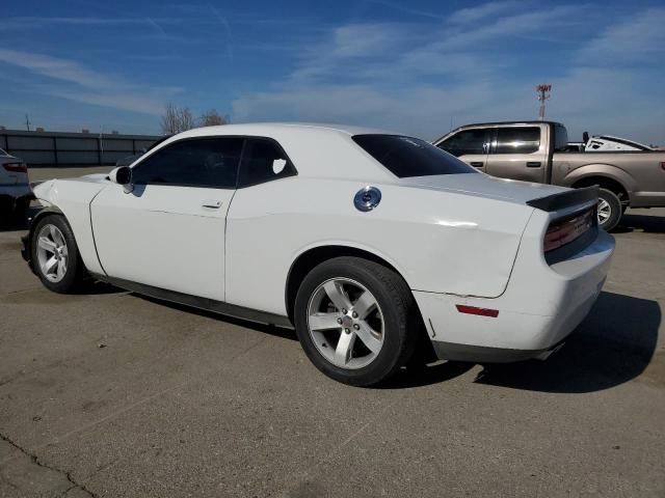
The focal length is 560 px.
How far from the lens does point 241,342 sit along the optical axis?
12.8ft

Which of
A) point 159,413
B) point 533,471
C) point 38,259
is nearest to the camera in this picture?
point 533,471

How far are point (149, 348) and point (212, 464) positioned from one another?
1.55m

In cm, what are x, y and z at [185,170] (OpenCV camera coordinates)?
(-107, -57, 406)

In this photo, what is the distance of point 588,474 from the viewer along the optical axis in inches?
94.8

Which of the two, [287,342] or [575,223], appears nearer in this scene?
[575,223]

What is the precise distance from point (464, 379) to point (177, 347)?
75.9 inches

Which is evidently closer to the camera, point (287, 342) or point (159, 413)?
point (159, 413)

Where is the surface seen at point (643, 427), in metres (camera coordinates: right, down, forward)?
(1.57, 0.91, 2.81)

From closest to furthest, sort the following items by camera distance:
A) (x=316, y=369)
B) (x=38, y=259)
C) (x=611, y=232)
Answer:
(x=316, y=369), (x=38, y=259), (x=611, y=232)

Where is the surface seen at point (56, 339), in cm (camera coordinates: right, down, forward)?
(-195, 64, 393)

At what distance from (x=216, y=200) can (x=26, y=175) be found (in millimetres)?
6790

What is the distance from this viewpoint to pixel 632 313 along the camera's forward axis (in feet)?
15.4

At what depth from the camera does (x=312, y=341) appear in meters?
3.34

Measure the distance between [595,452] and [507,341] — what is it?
63cm

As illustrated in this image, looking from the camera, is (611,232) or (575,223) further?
(611,232)

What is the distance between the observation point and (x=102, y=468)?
2416 millimetres

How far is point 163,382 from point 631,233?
28.7 ft

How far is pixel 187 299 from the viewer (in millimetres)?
3986

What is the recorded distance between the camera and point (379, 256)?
302cm

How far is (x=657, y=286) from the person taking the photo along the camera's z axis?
5.64 metres

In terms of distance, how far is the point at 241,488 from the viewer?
2.30m

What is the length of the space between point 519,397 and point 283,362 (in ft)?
4.75
